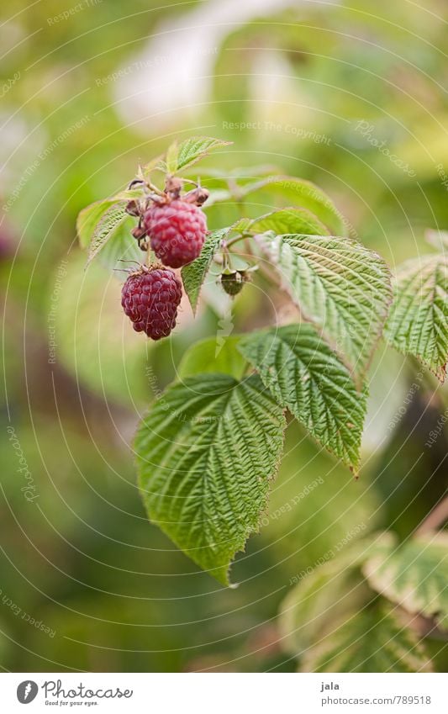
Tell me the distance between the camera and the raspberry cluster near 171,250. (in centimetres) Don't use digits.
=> Twenty-seven centimetres
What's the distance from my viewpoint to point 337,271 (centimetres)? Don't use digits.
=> Twenty-seven centimetres
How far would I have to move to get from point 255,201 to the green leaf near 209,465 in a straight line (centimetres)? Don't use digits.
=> Eleven centimetres
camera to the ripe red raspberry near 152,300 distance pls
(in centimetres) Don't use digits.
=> Twenty-nine centimetres
